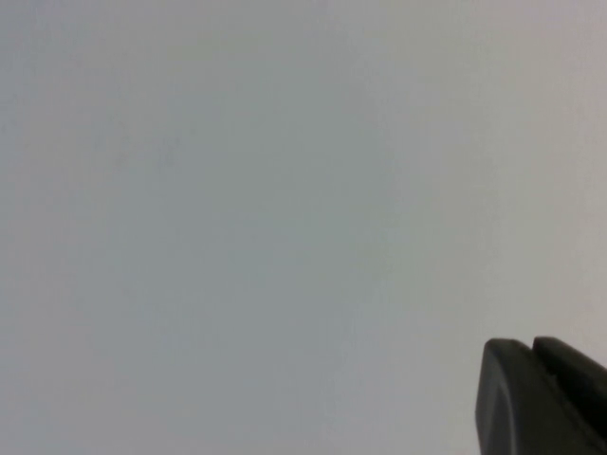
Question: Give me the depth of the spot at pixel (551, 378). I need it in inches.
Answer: Approximately 3.6in.

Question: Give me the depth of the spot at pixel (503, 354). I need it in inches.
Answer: Approximately 4.0in.

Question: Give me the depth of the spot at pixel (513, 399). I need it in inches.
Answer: Approximately 3.4in.

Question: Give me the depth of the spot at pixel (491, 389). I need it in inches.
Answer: Approximately 4.2in.

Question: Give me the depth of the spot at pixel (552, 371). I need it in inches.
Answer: Approximately 3.7in.

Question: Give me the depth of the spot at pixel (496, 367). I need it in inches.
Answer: Approximately 4.0in.

